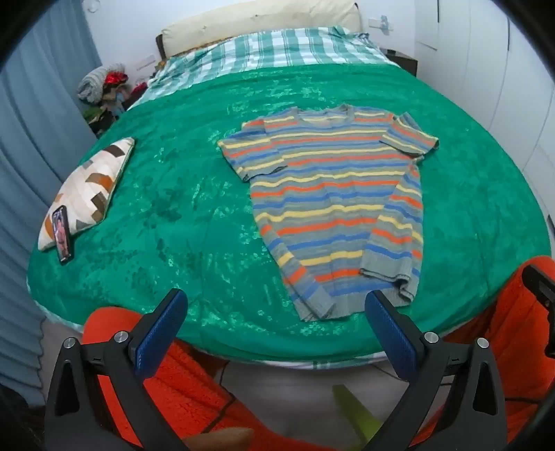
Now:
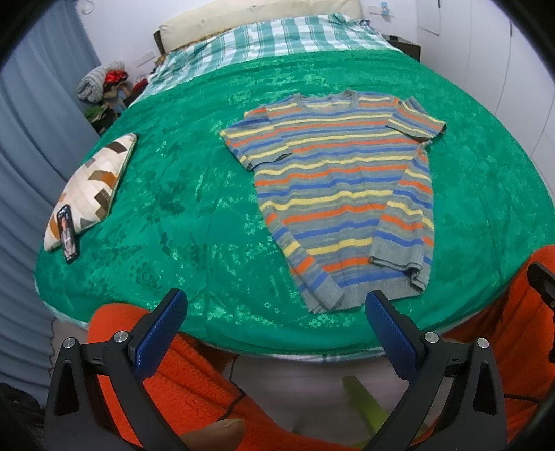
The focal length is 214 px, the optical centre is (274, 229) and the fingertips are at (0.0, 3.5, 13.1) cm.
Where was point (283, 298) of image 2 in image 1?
[275, 307]
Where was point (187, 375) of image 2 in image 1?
[181, 379]
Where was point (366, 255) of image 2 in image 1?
[357, 266]
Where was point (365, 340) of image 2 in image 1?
[354, 348]
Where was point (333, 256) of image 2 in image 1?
[325, 267]
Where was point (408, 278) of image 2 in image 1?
[397, 289]
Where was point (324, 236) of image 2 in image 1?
[317, 247]
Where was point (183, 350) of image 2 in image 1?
[177, 355]
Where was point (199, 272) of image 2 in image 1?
[194, 279]
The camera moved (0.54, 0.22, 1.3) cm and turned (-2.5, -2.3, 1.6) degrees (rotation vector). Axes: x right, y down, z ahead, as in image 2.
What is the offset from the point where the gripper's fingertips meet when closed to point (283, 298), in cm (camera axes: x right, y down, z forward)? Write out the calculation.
Match in image 1: (275, 307)
Lens distortion: small
Corrected for the turn = (275, 307) rotated by (2.5, 2.3, -1.6) degrees = (286, 296)
Disparity in x = 286 − 283 = 3 px, too small to triangulate
Estimated depth ≈ 31.0 cm
Right of the camera ≈ 1.3 cm
Down from the camera ≈ 10.4 cm
Offset = (right, down, depth) − fingertips = (1.3, 10.4, 31.0) − (0.0, 3.5, 13.1) = (1.3, 6.9, 17.9) cm
Would the fingertips close on that exact spot? no
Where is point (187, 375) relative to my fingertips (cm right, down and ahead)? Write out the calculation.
Match in image 1: (181, 379)
Lens distortion: too large to triangulate
Estimated depth ≈ 22.7 cm
Right of the camera ≈ -12.0 cm
Down from the camera ≈ 20.1 cm
Offset = (right, down, depth) − fingertips = (-12.0, 20.1, 22.7) − (0.0, 3.5, 13.1) = (-12.0, 16.6, 9.6) cm
Would the fingertips close on that exact spot? no
